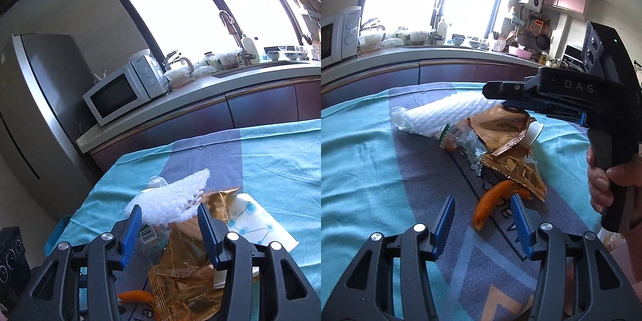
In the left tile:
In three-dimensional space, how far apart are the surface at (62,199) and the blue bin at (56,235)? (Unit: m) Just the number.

0.561

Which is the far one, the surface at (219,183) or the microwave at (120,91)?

microwave at (120,91)

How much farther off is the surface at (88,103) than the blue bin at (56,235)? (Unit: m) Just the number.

0.368

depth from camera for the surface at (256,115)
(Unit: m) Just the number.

0.511

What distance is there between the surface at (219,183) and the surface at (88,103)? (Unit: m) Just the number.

0.894

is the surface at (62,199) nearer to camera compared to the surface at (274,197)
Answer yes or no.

No

